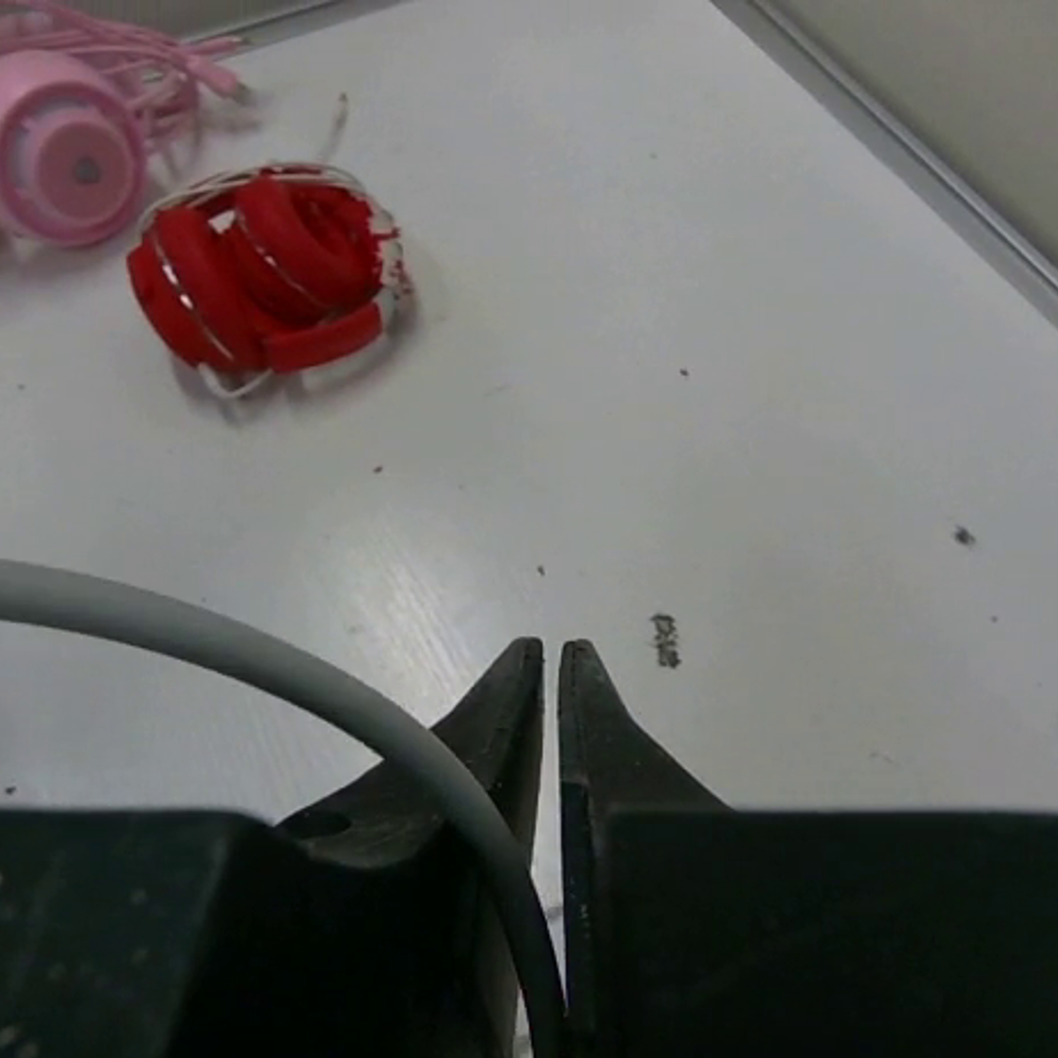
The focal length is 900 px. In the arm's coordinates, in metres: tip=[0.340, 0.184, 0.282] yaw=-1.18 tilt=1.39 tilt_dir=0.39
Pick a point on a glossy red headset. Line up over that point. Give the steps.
Glossy red headset: at (282, 291)
Going straight down, the gripper lands at: (556, 901)
Gap right in the picture ≈ -0.153 m
Gap up in the picture ≈ 0.295 m
Picture right, in the arm's axes = (cos(yaw), sin(yaw)) = (cos(-1.18), sin(-1.18)) = (0.381, -0.925)
Picture up, in the arm's axes = (-sin(yaw), cos(yaw)) = (0.925, 0.381)
Move = gap right · picture right + gap up · picture up = -0.153 · (0.381, -0.925) + 0.295 · (0.925, 0.381) = (0.215, 0.254) m
New position = tip + move = (0.340, 0.184) + (0.215, 0.254) = (0.555, 0.438) m
Length of the move = √(0.215² + 0.254²) = 0.333 m
Lined up already (within 0.02 m)? 0.333 ≥ 0.02, so no
